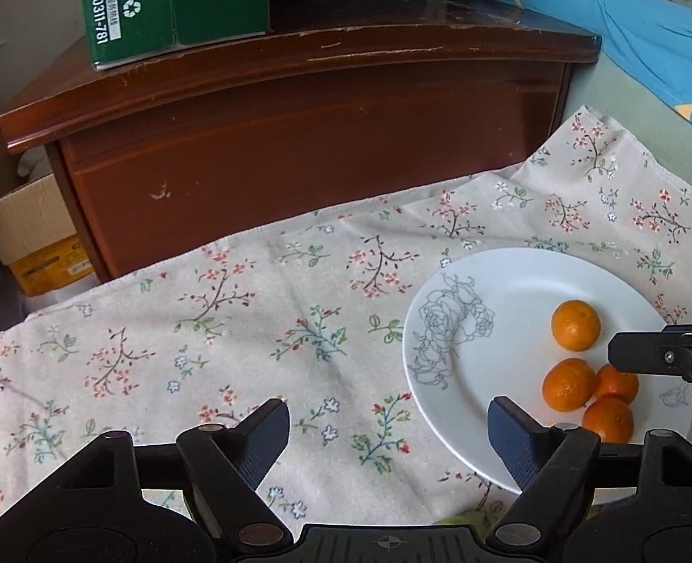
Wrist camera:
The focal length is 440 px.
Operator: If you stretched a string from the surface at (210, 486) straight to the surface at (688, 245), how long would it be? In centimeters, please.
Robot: From the surface at (210, 486) to the surface at (688, 245) it is 39.7 centimeters.
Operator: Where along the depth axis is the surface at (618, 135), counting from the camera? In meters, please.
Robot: Along the camera's viewing axis, the surface at (618, 135) is 0.334 meters out.
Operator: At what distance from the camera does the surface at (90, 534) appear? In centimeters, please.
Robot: The surface at (90, 534) appears at a camera distance of 5.2 centimeters.
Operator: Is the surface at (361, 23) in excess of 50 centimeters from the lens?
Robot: no
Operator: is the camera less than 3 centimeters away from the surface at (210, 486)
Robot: no
